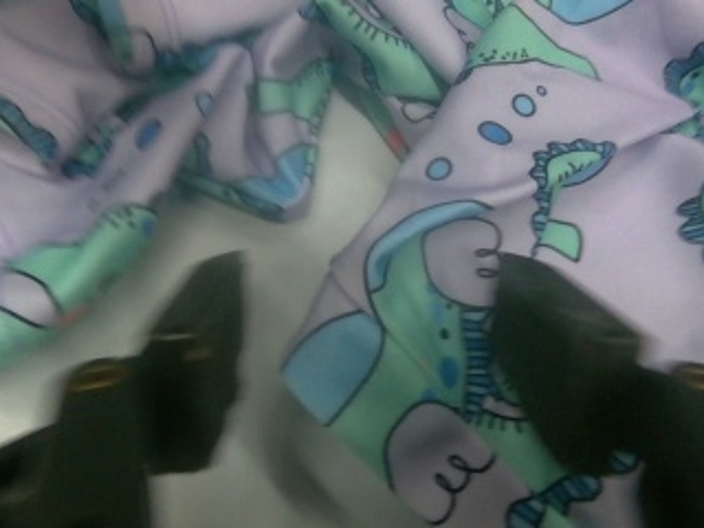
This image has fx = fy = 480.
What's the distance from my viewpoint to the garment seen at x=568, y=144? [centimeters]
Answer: 11.8 cm.
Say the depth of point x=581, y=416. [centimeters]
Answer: 7.1 cm.
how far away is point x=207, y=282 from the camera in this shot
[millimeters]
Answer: 81 mm.
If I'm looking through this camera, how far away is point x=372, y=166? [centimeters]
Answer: 15.5 cm.
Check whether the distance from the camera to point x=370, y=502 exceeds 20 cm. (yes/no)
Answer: No.
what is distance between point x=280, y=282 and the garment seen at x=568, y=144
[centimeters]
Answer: 8.0 cm.
